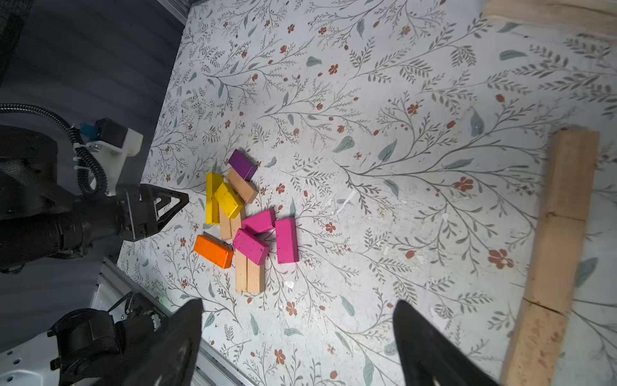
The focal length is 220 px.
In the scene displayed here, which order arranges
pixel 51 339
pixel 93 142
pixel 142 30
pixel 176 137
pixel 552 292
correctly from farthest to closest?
pixel 142 30, pixel 176 137, pixel 51 339, pixel 93 142, pixel 552 292

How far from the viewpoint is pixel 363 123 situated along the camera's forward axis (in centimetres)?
31.1

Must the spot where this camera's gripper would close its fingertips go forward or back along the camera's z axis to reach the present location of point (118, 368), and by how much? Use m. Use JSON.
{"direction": "back", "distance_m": 0.034}

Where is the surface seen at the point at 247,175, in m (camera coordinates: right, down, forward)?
(-0.091, -0.023, 0.385)

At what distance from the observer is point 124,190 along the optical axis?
0.886 ft

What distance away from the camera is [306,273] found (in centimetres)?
31.2

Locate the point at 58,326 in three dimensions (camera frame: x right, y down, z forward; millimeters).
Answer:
(-379, 202, 341)

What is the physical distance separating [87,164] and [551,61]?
0.527m

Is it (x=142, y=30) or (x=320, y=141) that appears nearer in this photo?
(x=320, y=141)

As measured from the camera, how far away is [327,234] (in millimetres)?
307

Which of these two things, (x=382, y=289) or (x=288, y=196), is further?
(x=288, y=196)

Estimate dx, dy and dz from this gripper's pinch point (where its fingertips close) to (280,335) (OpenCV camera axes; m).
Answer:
(-0.027, 0.146, 0.219)

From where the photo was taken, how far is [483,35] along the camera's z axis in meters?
0.258

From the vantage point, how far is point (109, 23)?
54.9cm

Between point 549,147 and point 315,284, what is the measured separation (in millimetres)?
290

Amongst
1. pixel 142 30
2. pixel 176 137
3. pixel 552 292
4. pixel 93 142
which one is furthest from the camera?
pixel 142 30

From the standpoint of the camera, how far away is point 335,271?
0.960 feet

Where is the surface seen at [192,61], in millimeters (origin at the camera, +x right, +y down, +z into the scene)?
(-281, -315, 573)

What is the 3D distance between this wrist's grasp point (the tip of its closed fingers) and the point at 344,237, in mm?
209

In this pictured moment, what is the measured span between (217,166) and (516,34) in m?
0.475

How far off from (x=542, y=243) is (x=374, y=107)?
221 mm

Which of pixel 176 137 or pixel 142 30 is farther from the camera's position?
pixel 142 30

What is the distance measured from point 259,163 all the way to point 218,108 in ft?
0.613

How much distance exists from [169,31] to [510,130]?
85.0cm

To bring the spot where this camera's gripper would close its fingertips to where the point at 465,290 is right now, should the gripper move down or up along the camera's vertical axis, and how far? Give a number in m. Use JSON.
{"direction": "down", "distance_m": 0.048}

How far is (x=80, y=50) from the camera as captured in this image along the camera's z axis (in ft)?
1.697

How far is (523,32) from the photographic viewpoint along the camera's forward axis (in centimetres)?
23.9
